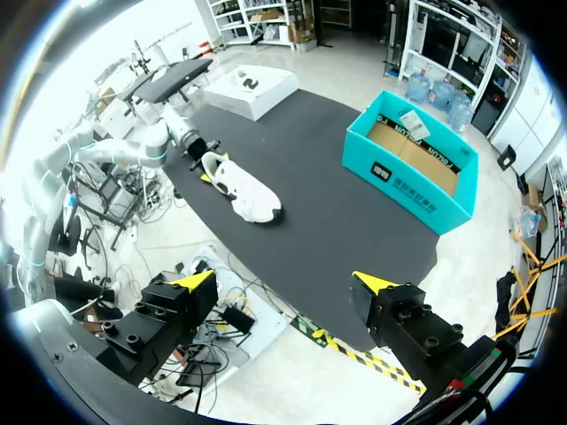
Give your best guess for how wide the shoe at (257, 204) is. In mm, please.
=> 87mm
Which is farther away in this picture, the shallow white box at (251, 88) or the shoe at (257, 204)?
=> The shallow white box
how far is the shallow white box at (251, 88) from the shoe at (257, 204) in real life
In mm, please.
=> 655mm
